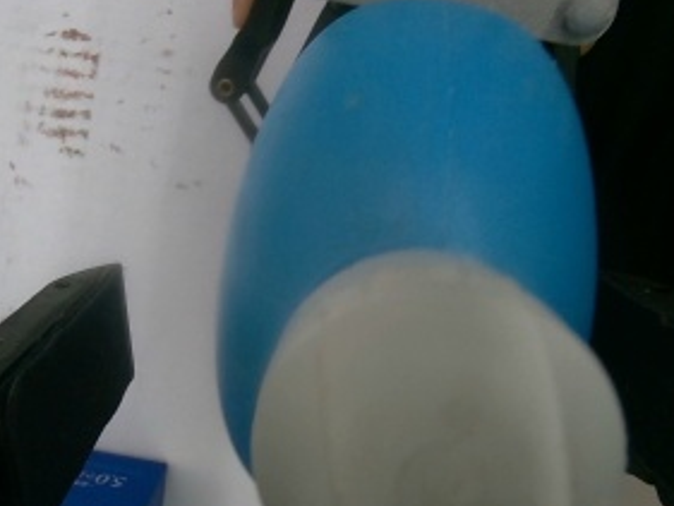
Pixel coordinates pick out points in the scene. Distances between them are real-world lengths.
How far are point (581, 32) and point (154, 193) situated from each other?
0.244m

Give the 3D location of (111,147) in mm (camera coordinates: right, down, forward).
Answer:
(-135, -63, 300)

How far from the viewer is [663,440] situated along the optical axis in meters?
0.078

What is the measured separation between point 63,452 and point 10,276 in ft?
0.946

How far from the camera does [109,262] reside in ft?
1.019

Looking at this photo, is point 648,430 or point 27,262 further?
point 27,262

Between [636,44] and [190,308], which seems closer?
[190,308]

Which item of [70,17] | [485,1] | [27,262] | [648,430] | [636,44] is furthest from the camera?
[636,44]

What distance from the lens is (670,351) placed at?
0.254 feet

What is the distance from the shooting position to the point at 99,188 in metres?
0.303

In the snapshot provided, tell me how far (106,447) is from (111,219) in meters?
0.151

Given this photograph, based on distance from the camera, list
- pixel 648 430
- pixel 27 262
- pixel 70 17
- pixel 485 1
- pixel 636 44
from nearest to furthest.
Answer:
pixel 648 430 → pixel 485 1 → pixel 70 17 → pixel 27 262 → pixel 636 44

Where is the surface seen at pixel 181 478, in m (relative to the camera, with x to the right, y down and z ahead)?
(-0.104, 0.150, 0.336)

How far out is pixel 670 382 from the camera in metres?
0.077

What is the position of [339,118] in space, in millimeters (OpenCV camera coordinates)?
(0, -21, 82)

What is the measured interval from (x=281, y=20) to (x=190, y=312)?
0.702ft

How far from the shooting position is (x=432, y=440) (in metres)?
0.068

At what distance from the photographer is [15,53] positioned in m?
0.288

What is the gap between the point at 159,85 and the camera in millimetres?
296

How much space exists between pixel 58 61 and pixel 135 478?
0.255m

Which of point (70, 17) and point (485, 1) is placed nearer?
point (485, 1)

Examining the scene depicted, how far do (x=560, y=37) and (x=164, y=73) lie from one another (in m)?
0.231

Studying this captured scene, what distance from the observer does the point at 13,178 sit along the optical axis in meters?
0.299
